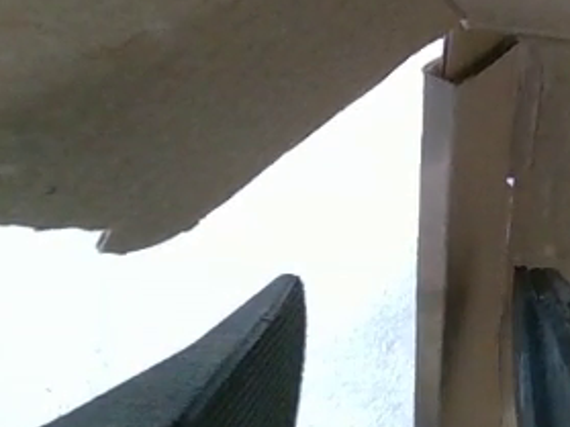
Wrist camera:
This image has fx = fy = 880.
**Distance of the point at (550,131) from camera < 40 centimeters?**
yes

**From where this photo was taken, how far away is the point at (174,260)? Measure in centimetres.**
As far as I can tell, the point at (174,260) is 21.8 centimeters from the camera.

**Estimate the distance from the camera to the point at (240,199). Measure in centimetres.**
The camera sees the point at (240,199) at a depth of 20.9 centimeters.

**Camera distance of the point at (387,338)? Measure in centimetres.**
The z-distance from the camera to the point at (387,338) is 19.9 centimeters.

